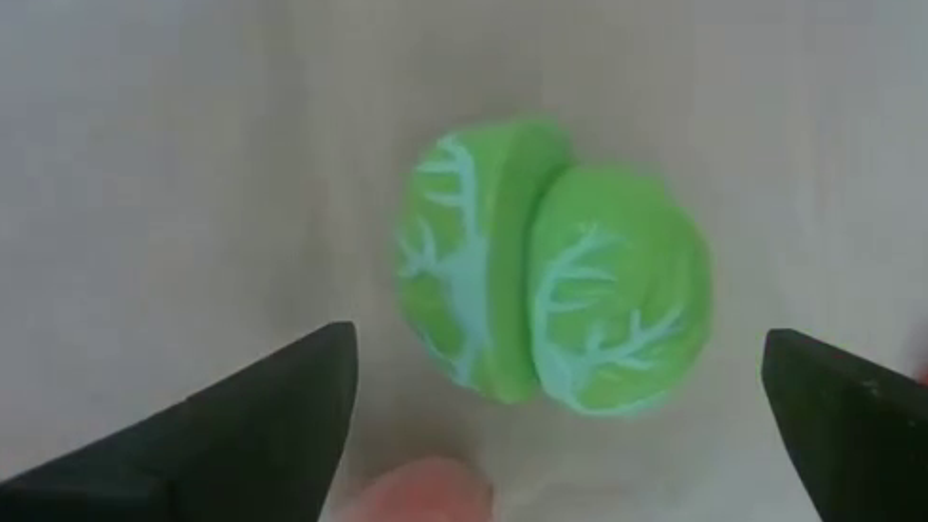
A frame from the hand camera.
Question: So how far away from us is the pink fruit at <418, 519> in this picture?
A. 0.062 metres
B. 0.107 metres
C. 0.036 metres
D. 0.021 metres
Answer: B

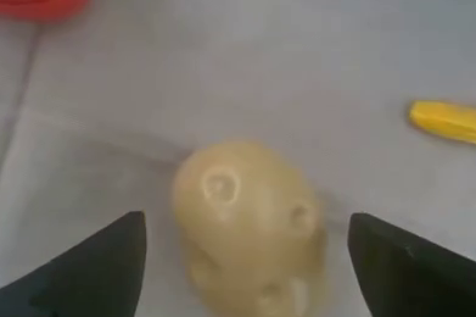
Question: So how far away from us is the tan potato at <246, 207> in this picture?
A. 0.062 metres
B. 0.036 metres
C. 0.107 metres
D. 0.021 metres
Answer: C

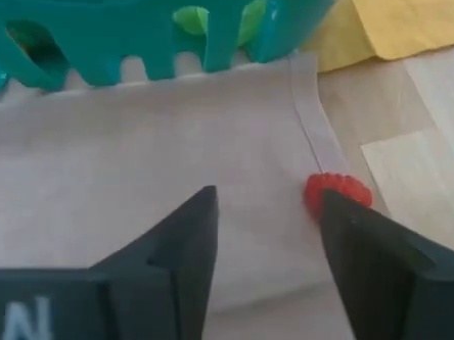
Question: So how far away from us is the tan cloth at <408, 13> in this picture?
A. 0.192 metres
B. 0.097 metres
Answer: A

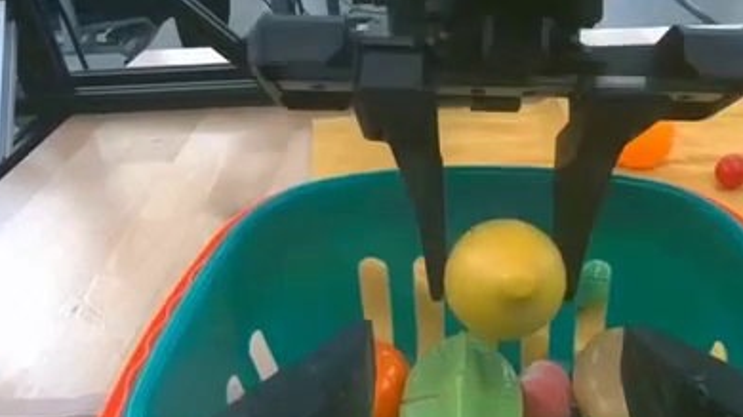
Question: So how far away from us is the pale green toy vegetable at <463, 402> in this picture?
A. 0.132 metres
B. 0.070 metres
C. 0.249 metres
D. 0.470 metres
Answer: C

